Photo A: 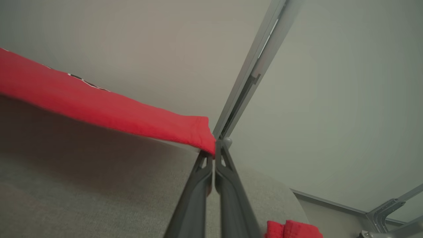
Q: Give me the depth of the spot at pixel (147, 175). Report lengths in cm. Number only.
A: 24.5
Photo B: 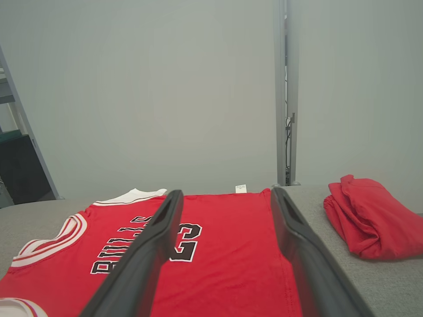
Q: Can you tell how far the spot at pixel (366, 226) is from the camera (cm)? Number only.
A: 27.8
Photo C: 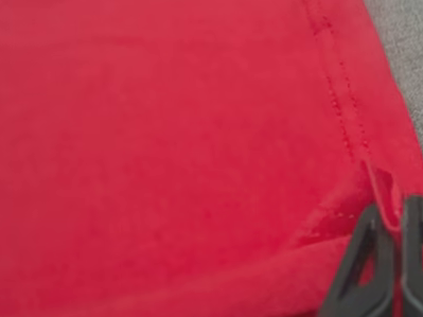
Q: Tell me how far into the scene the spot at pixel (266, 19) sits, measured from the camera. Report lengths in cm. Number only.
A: 16.9
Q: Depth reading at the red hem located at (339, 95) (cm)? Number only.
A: 13.7
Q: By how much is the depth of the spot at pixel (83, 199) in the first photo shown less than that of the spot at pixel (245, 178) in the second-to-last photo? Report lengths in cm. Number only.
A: 64.2
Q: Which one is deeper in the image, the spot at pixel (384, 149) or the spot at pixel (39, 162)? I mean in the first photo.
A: spot at pixel (384, 149)
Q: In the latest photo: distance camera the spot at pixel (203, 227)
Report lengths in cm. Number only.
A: 13.6
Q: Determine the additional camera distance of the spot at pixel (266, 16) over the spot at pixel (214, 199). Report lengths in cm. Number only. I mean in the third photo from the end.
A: 14.5
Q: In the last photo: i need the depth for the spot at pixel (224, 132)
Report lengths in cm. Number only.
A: 15.0
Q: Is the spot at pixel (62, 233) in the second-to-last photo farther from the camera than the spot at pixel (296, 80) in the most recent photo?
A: Yes
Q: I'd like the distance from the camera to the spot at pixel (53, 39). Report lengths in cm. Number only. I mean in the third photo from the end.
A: 46.4
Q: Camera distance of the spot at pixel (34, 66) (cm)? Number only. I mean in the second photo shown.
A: 81.6
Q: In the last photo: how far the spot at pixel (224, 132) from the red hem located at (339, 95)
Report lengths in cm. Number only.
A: 3.3
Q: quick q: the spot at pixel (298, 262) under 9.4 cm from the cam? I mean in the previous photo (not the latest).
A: Yes
